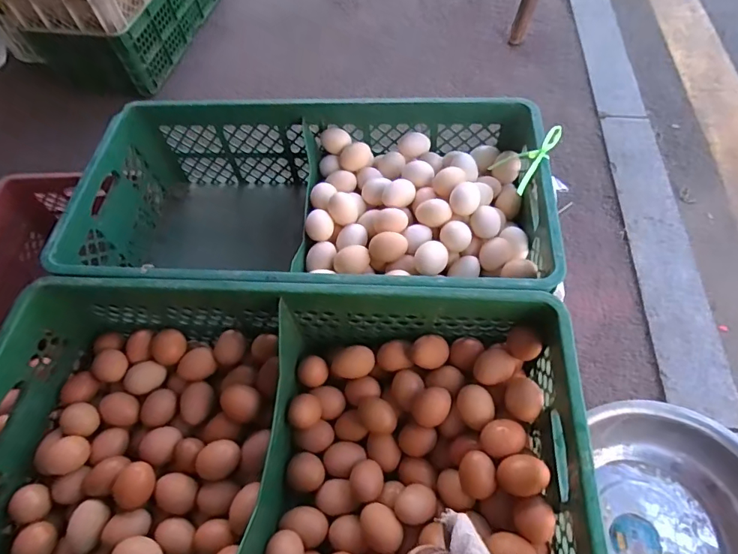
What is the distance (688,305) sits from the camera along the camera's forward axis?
856 millimetres

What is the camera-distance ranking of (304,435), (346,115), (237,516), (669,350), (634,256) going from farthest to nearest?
1. (634,256)
2. (669,350)
3. (346,115)
4. (304,435)
5. (237,516)

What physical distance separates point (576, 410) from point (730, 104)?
1.128m

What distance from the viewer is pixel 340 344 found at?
2.129 ft

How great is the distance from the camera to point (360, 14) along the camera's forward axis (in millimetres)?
1370

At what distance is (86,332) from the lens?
2.162 ft

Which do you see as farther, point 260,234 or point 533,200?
point 260,234

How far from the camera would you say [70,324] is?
62.6cm

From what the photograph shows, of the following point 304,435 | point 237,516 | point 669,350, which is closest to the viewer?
point 237,516

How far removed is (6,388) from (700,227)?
1227mm

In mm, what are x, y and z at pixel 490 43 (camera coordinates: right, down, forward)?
(333, -638, 1272)

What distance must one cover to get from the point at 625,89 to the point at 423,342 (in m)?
0.969

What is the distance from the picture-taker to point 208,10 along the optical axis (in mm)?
1360

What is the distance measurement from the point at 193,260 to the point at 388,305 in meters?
0.395

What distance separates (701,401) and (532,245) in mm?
434

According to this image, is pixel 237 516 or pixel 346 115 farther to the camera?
pixel 346 115

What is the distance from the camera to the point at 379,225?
2.045 ft

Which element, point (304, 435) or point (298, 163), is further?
point (298, 163)

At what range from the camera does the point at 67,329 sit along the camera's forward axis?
622 millimetres

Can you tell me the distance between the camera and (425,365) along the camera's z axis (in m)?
0.583

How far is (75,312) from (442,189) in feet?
1.733

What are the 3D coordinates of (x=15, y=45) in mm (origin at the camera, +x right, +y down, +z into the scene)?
(-899, -588, 1184)

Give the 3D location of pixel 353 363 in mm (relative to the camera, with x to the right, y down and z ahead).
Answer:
(-20, 112, 601)
